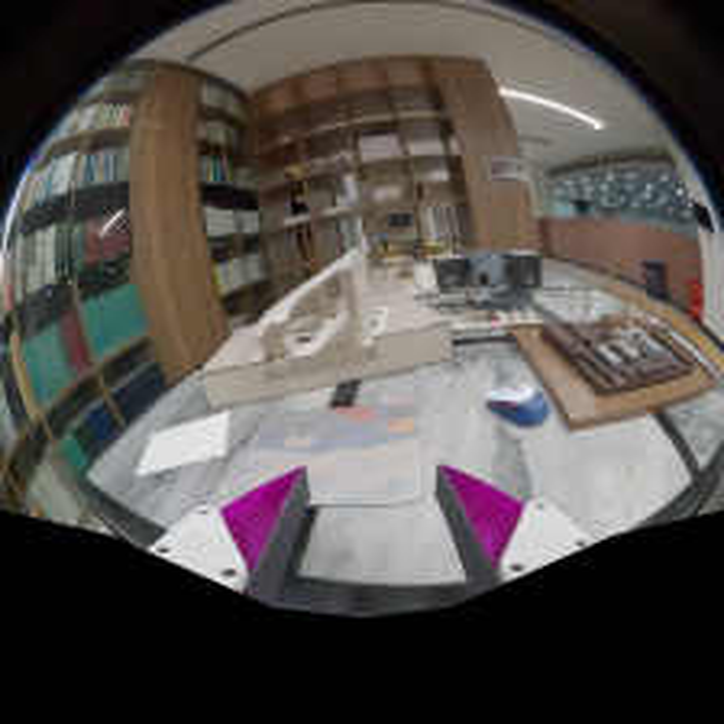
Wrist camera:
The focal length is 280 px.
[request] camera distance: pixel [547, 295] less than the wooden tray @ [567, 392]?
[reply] no
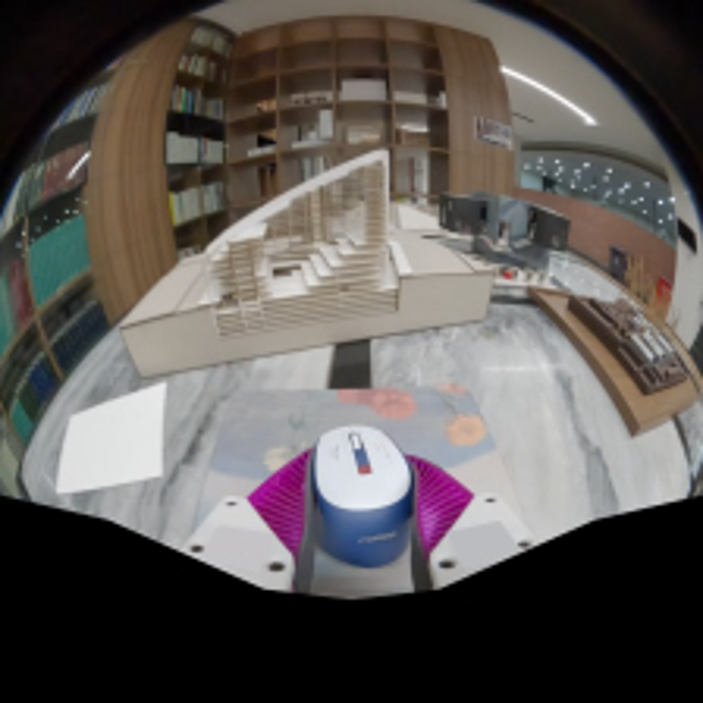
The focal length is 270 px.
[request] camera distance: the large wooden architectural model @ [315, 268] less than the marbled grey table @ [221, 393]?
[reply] no
